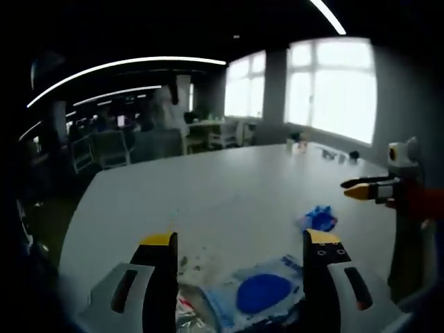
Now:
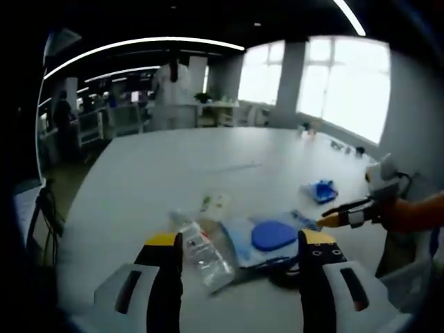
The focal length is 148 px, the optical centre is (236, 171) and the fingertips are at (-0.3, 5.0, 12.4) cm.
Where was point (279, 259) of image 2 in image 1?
[268, 320]
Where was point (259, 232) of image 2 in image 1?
[245, 292]
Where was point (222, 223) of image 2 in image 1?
[202, 289]
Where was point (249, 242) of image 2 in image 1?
[234, 305]
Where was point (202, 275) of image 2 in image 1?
out of view
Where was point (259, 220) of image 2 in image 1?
[245, 276]
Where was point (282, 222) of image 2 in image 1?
[272, 273]
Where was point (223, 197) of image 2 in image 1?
[202, 256]
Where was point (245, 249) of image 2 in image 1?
[229, 313]
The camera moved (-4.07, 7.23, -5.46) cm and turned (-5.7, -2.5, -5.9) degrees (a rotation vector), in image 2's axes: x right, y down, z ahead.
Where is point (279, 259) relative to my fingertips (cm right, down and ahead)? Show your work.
In image 1: (268, 320)
Lens distortion: too large to triangulate
Estimated depth ≈ 21.0 cm
Right of the camera ≈ 7.4 cm
Down from the camera ≈ 14.8 cm
Offset = (right, down, depth) − fingertips = (7.4, 14.8, 21.0) − (-0.3, 5.0, 12.4) = (7.7, 9.8, 8.6) cm
Would the fingertips close on that exact spot? no
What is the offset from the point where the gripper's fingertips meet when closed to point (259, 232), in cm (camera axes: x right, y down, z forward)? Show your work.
In image 1: (245, 292)
Lens distortion: too large to triangulate
Estimated depth ≈ 26.5 cm
Right of the camera ≈ 4.4 cm
Down from the camera ≈ 11.8 cm
Offset = (right, down, depth) − fingertips = (4.4, 11.8, 26.5) − (-0.3, 5.0, 12.4) = (4.7, 6.8, 14.1) cm
Would the fingertips close on that exact spot? no
